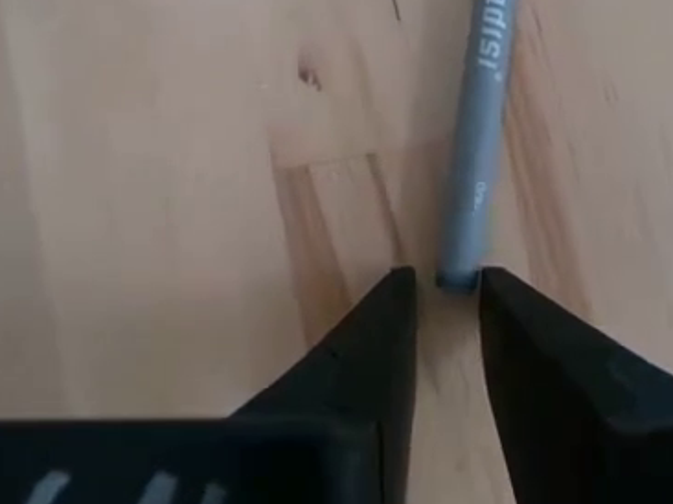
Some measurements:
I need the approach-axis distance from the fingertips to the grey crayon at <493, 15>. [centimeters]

about 1.7 centimeters

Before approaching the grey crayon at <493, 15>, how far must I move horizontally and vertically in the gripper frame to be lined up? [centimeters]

right 0.7 centimeters; up 4.7 centimeters

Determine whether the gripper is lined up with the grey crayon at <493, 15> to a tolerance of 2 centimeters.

no

